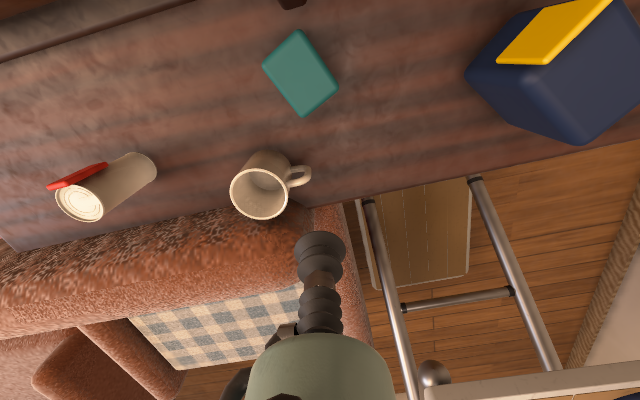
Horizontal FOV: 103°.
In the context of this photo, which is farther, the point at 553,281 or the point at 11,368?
the point at 553,281

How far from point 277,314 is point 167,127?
74.6 centimetres

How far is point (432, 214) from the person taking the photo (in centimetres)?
118.2

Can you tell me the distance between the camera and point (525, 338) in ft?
6.137

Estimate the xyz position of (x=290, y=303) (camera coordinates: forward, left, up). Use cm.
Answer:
(89.9, 10.4, -36.5)

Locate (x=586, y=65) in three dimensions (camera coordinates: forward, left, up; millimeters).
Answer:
(251, -262, 132)

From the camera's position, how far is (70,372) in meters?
1.068

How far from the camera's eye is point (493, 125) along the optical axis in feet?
1.366

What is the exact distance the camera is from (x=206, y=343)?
101.0 cm

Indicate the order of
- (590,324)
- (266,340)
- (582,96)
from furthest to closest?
(590,324) > (266,340) > (582,96)

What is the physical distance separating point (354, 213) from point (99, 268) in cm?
107.3

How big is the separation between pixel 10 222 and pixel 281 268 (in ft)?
1.863

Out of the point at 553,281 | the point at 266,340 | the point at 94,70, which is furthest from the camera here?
the point at 553,281

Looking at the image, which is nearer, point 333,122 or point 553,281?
point 333,122

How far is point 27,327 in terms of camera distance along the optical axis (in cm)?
44.5

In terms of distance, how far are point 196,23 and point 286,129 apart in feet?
0.602

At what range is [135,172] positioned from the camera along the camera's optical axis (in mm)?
402

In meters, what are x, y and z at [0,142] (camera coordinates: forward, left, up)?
(0.426, 0.535, 0.096)

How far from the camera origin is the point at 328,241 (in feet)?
0.379

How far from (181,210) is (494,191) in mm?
1396

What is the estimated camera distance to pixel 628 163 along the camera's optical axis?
3.987 ft

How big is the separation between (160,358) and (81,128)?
3.455 ft

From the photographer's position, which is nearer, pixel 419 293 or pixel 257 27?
pixel 257 27
